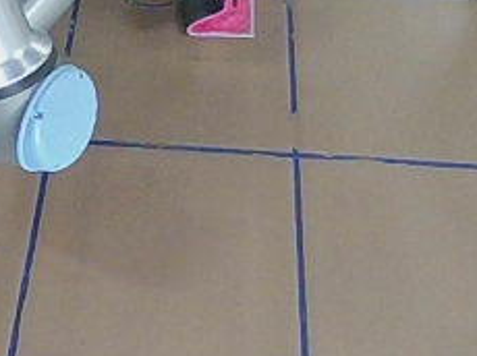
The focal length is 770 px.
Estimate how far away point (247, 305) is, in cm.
108.6
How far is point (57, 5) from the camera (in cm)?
101.4
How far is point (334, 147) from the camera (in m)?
1.243
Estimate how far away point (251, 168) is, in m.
1.218
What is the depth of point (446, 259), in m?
1.125
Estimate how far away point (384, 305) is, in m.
1.085
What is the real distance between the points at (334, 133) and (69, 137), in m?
0.582
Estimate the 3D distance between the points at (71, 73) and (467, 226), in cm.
69.0
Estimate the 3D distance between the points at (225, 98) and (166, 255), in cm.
31.9
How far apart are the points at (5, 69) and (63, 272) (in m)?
0.423
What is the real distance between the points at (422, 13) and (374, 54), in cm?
15.1
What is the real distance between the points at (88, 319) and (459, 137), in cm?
67.7
